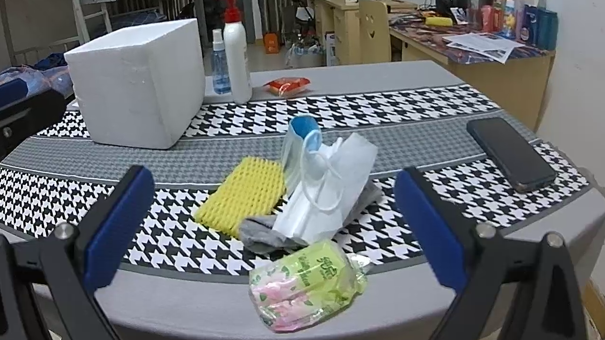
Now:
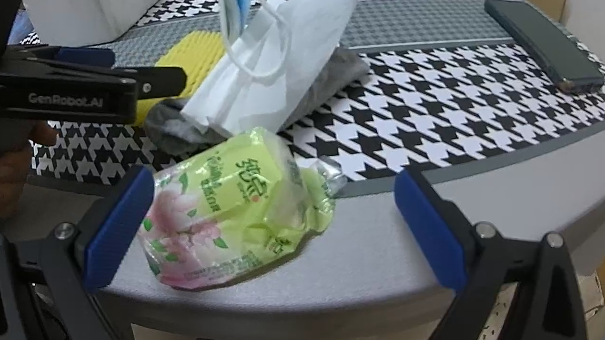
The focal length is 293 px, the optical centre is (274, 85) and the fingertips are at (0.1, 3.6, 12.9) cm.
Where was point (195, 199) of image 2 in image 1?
[295, 281]
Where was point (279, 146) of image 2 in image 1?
[338, 248]
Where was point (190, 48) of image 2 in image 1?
[251, 171]
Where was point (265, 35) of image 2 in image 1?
[323, 178]
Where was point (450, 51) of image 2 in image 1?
[437, 172]
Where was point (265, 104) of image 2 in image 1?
[328, 225]
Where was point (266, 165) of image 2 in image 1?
[334, 260]
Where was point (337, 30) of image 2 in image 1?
[367, 172]
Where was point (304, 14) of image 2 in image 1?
[348, 163]
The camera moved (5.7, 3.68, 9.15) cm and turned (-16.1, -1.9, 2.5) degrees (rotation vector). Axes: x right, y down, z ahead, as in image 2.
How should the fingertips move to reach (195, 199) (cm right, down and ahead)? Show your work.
Same point in image 1: (295, 281)
Lens distortion: too large to triangulate
Depth by eye: about 10.7 cm
Right of the camera: about -3.1 cm
Down from the camera: about 4.6 cm
Offset = (right, down, depth) - fingertips = (-3.1, 4.6, 10.7) - (0.1, 3.6, 12.9) = (-3.2, 1.0, -2.2) cm
Between the fingers? maybe
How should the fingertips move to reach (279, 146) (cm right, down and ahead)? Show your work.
Same point in image 1: (338, 248)
Lens distortion: too large to triangulate
Depth by eye: about 12.2 cm
Right of the camera = (x - centre x) * depth / focal length = (279 - 274) * 12.2 / 293 = 0.2 cm
Down from the camera = (y - centre y) * depth / focal length = (146 - 85) * 12.2 / 293 = 2.5 cm
Offset = (right, down, depth) - fingertips = (0.2, 2.5, 12.2) - (0.1, 3.6, 12.9) = (0.1, -1.1, -0.7) cm
Between the fingers? maybe
